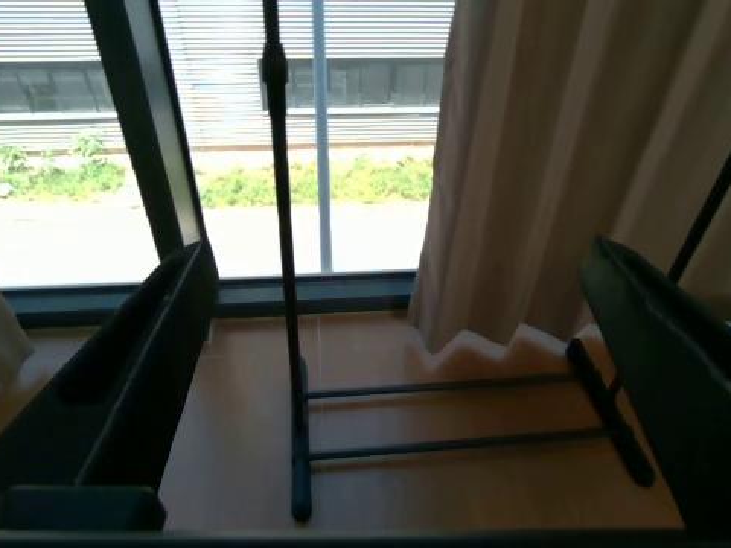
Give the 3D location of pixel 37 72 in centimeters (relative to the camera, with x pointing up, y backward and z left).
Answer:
(43.2, -106.1, 70.1)

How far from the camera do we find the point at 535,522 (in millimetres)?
1047

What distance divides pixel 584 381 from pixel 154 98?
1.240 metres

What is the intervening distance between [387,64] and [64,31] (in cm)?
67.5

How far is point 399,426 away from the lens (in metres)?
1.218

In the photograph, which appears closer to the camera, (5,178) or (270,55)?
(270,55)

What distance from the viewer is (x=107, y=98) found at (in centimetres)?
111.2

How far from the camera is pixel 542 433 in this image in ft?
3.982

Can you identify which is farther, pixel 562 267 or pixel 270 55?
pixel 562 267

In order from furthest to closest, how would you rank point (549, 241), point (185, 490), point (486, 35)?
point (549, 241), point (185, 490), point (486, 35)

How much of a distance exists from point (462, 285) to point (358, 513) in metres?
0.578

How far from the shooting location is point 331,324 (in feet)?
4.815

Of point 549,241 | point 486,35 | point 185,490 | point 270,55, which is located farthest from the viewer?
point 549,241

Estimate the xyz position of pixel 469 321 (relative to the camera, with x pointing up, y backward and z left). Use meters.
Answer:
(-0.133, -1.387, -0.288)

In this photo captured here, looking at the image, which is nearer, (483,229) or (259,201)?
(483,229)

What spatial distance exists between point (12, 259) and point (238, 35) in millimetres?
896

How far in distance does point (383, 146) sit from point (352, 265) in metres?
0.396

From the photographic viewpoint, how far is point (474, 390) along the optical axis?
1.311 meters

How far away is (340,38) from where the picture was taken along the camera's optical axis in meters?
1.093

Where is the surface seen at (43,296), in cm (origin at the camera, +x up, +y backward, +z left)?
(-6.3, -142.3, 92.3)

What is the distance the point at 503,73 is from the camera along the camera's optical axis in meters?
0.938

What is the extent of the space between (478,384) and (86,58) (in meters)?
1.186

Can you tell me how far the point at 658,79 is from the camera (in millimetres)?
952
